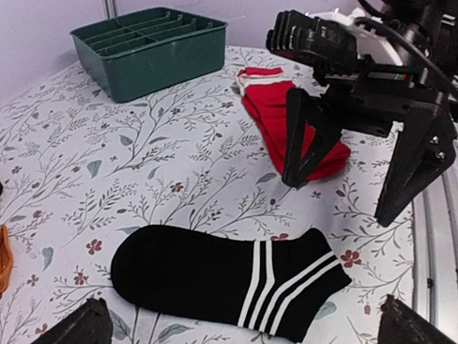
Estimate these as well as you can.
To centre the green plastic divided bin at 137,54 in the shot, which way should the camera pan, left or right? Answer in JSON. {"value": "left"}
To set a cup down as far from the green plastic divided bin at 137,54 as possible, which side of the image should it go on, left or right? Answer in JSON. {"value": "right"}
